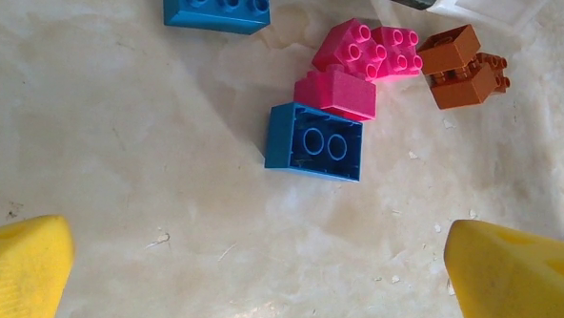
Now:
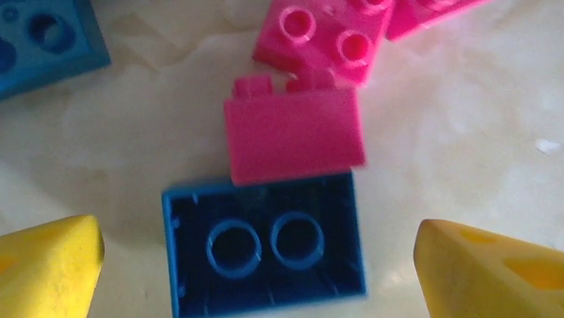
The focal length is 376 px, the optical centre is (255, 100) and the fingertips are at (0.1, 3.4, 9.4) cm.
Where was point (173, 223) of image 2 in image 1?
[295, 117]
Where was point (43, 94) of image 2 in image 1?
[213, 35]
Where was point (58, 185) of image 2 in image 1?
[209, 88]
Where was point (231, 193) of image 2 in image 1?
[317, 115]
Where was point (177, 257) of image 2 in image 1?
[293, 134]
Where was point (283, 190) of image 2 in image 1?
[334, 124]
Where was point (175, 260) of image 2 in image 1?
[292, 135]
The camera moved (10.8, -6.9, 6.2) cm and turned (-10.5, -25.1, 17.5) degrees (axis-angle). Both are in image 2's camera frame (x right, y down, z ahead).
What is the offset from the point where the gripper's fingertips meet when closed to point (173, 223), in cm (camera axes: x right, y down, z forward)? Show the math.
Match in image 1: (295, 117)
Lens distortion: small
Without the rotation = (295, 117) rotated by (10.5, 25.1, -17.5) degrees = (474, 1)
Disparity in x = 474 - 173 = 301 px
Pixels from centre = 474 - 255 = 219 px
Depth = (focal length * move right - pixels from centre * move ahead) / disparity = (376 * 10.8 - 219 * 6.2) / 301 = (4060.8 - 1357.8) / 301 = 2703 / 301 = 9.0 cm
Right of the camera = (x - centre x) * depth / focal length = (173 - 255) * 9.0 / 376 = -2.0 cm
Down from the camera = (y - centre y) * depth / focal length = (223 - 100) * 9.0 / 376 = 2.9 cm
From the fingertips = (right, down, depth) - fingertips = (-2.0, 2.9, 9.0) - (0.1, 3.4, 9.4) = (-2.1, -0.5, -0.4) cm
Between the fingers? maybe
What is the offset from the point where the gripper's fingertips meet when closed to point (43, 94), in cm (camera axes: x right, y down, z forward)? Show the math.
Match in image 1: (213, 35)
Lens distortion: small
Without the rotation = (213, 35) rotated by (10.5, 25.1, -17.5) degrees = (351, -52)
Disparity in x = 351 - 43 = 308 px
Pixels from centre = 351 - 255 = 96 px
Depth = (focal length * move right - pixels from centre * move ahead) / disparity = (376 * 10.8 - 96 * 6.2) / 308 = (4060.8 - 595.2) / 308 = 3465.6 / 308 = 11.3 cm
Right of the camera = (x - centre x) * depth / focal length = (43 - 255) * 11.3 / 376 = -6.4 cm
Down from the camera = (y - centre y) * depth / focal length = (94 - 100) * 11.3 / 376 = -0.2 cm
From the fingertips = (right, down, depth) - fingertips = (-6.4, -0.2, 11.3) - (0.1, 3.4, 9.4) = (-6.5, -3.6, 1.9) cm
Between the fingers? no
